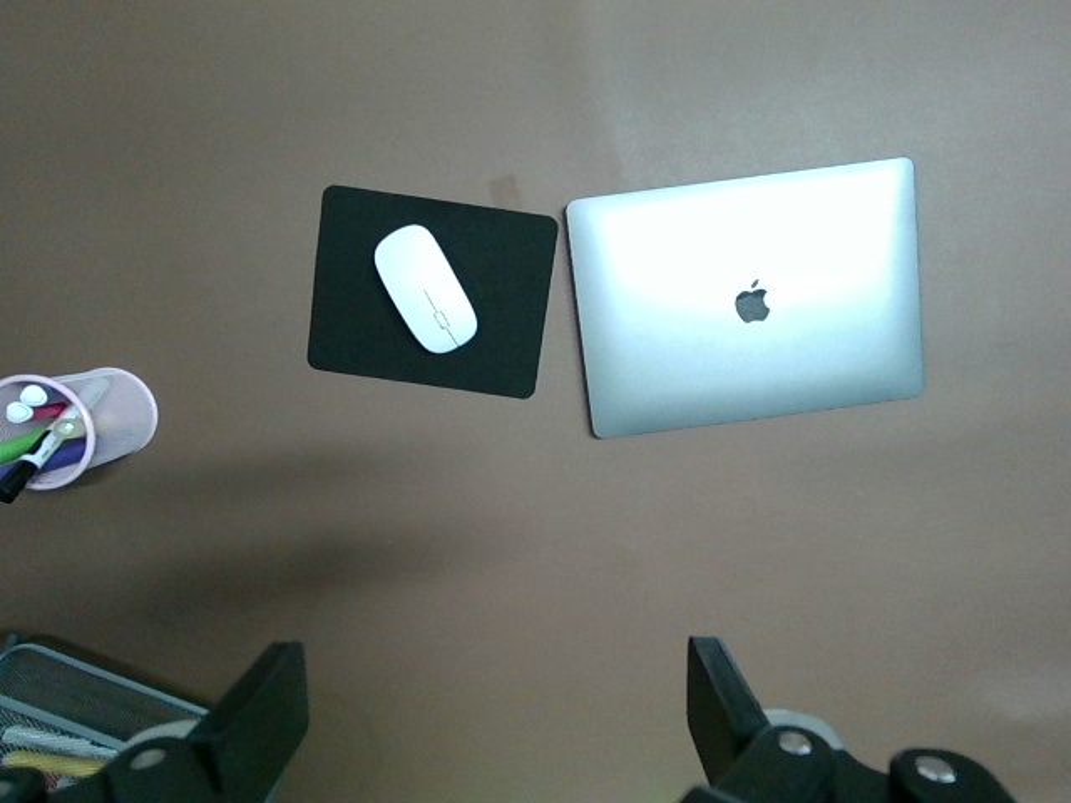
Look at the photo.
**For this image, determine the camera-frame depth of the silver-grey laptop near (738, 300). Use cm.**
Approximately 57.2 cm.

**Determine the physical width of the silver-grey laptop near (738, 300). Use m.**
About 0.211 m.

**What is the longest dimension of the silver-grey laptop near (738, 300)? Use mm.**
301 mm end to end.

